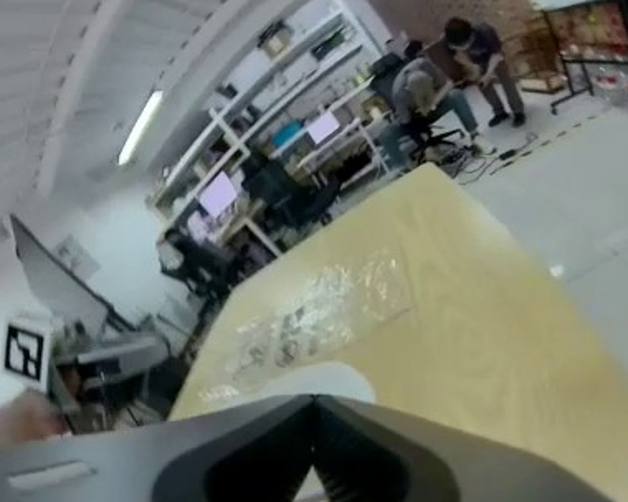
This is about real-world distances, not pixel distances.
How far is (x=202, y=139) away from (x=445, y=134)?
288.3 centimetres

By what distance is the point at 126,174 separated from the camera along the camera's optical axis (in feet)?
11.64

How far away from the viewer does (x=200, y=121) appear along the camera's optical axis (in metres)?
4.01

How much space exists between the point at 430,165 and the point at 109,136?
167.09 inches

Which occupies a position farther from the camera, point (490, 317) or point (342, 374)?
point (342, 374)

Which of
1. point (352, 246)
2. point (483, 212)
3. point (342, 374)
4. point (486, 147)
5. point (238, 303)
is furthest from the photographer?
point (486, 147)

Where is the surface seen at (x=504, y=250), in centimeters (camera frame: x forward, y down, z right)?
(19.8, -0.4, 17.6)

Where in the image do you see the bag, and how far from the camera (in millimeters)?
[323, 303], 343 millimeters

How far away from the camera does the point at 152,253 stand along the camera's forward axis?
3374 millimetres

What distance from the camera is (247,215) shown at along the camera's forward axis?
8.600 feet

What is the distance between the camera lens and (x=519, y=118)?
173.5cm

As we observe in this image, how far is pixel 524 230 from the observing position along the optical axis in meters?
1.05

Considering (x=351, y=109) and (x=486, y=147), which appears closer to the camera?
(x=486, y=147)

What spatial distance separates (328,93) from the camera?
12.784 ft

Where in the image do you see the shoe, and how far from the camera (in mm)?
(318, 383), 206 mm

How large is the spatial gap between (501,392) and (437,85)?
232.8 cm

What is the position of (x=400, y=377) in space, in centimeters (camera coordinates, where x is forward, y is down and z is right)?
(17.9, 10.1, 7.0)

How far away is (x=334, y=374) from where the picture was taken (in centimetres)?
20.4

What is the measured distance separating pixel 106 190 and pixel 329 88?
152.32 inches
